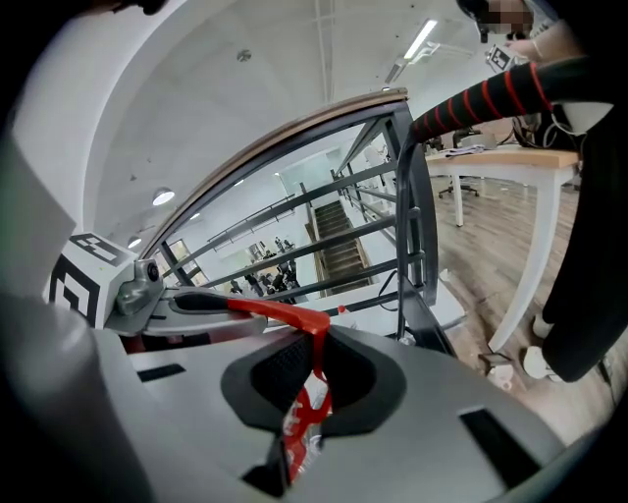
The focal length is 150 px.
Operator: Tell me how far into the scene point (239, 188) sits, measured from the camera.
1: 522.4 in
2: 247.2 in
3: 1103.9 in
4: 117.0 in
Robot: 2
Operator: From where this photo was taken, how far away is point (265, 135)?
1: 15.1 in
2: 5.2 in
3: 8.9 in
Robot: 1
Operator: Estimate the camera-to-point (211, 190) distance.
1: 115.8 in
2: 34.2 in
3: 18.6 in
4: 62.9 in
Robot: 3
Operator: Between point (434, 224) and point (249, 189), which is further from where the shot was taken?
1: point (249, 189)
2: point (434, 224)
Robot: 1
